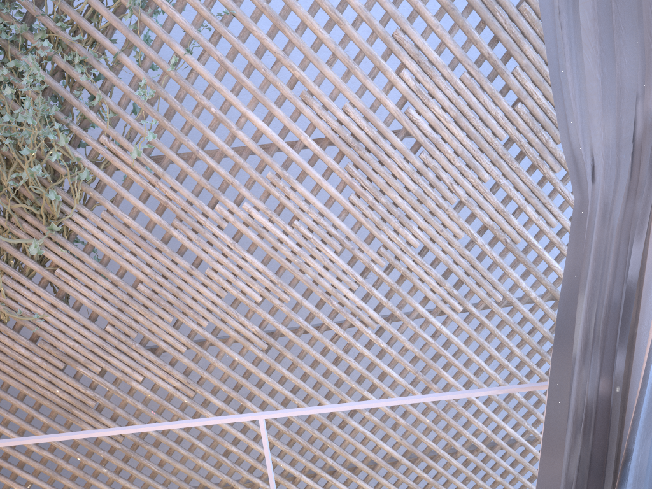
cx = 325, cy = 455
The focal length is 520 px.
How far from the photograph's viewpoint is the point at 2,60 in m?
1.95

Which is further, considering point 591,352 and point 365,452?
point 365,452

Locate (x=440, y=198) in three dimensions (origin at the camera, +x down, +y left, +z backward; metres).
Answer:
(-1.12, -0.50, -2.30)

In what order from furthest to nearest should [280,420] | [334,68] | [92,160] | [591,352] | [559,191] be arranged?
[280,420] → [334,68] → [559,191] → [92,160] → [591,352]

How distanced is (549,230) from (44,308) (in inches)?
90.2

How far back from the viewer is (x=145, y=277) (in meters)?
2.28

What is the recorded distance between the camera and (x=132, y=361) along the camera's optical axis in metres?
2.42

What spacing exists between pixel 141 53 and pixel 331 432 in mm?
2526

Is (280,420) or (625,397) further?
(280,420)

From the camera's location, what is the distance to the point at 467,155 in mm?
2241

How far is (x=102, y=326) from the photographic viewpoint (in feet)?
12.1

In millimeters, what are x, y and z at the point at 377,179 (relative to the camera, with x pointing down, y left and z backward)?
(-1178, -221, -2236)

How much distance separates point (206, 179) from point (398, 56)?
906 millimetres

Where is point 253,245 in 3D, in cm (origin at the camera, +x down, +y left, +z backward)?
(-94, 32, -234)

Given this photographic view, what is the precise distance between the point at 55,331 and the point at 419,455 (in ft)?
6.06

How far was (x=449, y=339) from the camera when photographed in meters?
2.56

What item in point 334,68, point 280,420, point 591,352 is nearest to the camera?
point 591,352

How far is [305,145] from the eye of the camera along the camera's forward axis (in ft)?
7.13

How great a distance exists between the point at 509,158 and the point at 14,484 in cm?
275

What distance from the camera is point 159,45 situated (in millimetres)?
2018

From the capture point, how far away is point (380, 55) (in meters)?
3.07

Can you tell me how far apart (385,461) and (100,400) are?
1465 mm
